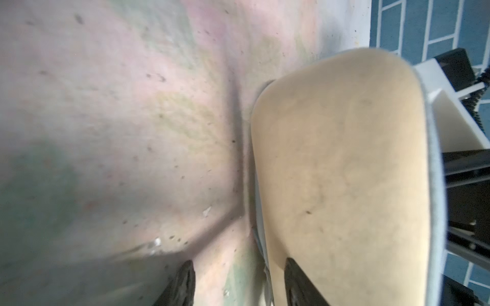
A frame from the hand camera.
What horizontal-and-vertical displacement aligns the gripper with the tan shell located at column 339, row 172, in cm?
4.6 cm right and 4.9 cm up.
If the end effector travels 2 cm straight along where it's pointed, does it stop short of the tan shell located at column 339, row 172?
No.
